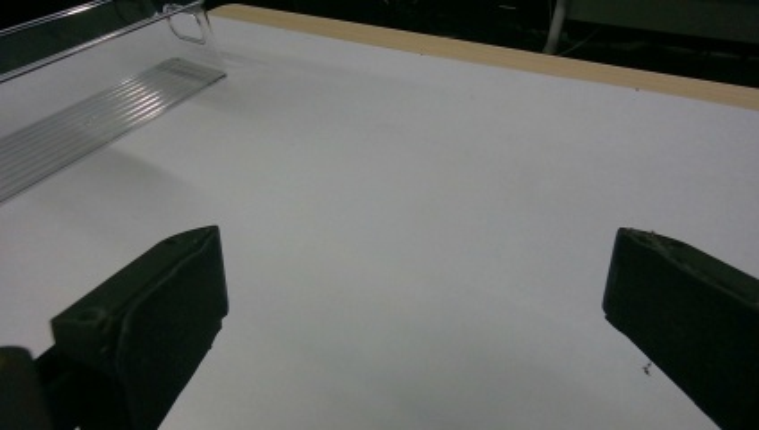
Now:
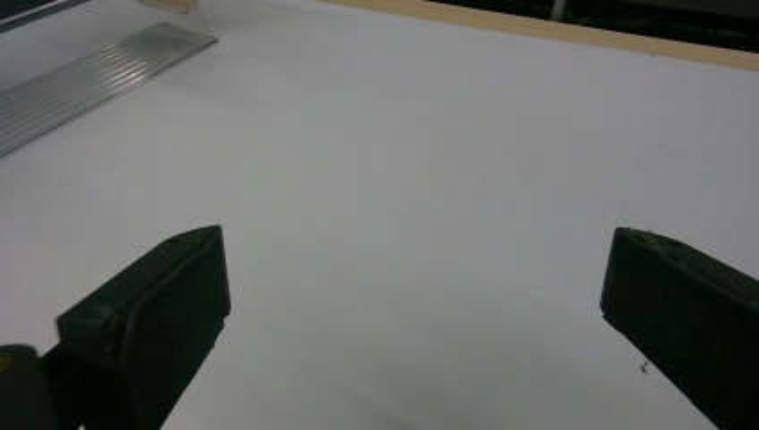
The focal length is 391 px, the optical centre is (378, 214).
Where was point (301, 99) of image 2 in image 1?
[306, 132]
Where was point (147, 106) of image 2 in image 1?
[161, 139]
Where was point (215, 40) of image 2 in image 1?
[224, 75]
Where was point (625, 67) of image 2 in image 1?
[612, 100]
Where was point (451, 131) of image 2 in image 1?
[447, 164]
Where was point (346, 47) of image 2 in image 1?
[348, 81]
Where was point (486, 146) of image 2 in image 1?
[479, 177]
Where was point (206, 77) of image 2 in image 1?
[216, 111]
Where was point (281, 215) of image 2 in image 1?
[287, 245]
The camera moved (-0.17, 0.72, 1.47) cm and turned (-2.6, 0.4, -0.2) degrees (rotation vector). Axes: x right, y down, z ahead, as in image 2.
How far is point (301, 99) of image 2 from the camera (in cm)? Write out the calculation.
Same point in image 1: (306, 132)
Lens distortion: small
Without the rotation = (306, 132) rotated by (2.6, -0.4, 0.2) degrees = (303, 113)
Disparity in y = 113 - 99 = 14 px
Pixels from centre = 113 - 214 = -101 px
Depth = (focal length * move down - pixels from centre * move ahead) / disparity = (391 * 0.72 - (-101) * 1.47) / 14 = (281.52 - (-148.47)) / 14 = 429.99 / 14 = 30.7 cm
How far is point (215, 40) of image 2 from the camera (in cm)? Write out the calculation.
Same point in image 1: (224, 75)
Lens distortion: small
Without the rotation = (224, 75) rotated by (2.6, -0.4, 0.2) degrees = (219, 54)
Disparity in y = 54 - 40 = 14 px
Pixels from centre = 54 - 214 = -160 px
Depth = (focal length * move down - pixels from centre * move ahead) / disparity = (391 * 0.72 - (-160) * 1.47) / 14 = (281.52 - (-235.2)) / 14 = 516.72 / 14 = 36.9 cm
